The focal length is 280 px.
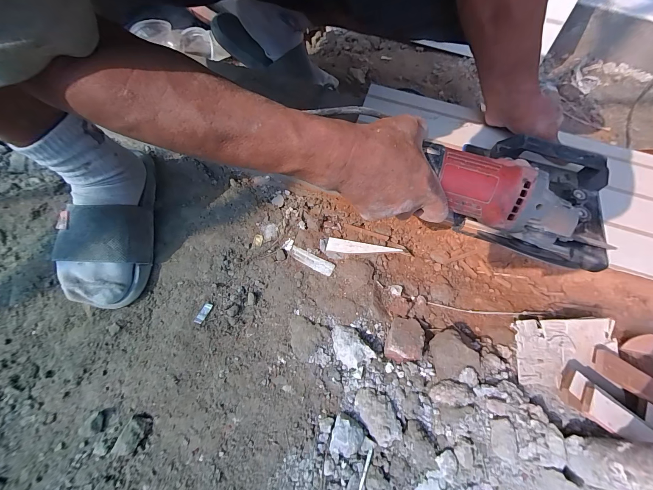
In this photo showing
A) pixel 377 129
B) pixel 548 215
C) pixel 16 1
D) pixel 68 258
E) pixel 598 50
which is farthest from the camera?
pixel 598 50

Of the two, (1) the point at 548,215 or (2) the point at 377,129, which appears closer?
(2) the point at 377,129

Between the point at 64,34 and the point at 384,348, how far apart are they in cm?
39.4

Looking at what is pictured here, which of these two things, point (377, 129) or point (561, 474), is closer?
point (377, 129)

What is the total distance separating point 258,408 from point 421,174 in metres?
0.31

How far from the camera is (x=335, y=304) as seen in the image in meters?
0.39

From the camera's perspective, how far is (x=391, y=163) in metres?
0.23

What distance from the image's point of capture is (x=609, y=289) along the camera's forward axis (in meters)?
0.42

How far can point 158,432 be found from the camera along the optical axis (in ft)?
1.03

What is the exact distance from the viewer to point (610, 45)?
0.70m

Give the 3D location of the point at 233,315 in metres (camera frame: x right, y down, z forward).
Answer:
(-0.129, 0.098, 0.383)

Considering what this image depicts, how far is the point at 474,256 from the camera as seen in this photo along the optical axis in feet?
1.41

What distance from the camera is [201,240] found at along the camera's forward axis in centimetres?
42.8

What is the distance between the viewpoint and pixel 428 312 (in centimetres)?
39.4

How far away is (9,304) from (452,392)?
1.922 feet

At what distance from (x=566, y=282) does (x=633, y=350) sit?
0.11 m

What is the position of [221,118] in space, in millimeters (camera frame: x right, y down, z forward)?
(-76, -91, 197)

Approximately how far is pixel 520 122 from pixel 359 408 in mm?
413

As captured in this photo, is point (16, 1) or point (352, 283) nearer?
point (16, 1)

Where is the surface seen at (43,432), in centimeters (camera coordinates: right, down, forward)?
(-33.1, 21.9, 32.2)

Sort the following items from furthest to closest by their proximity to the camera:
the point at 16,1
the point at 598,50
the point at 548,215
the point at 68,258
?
the point at 598,50 > the point at 68,258 > the point at 548,215 > the point at 16,1

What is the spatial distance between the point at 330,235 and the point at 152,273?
268 mm

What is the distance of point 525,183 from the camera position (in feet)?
0.84
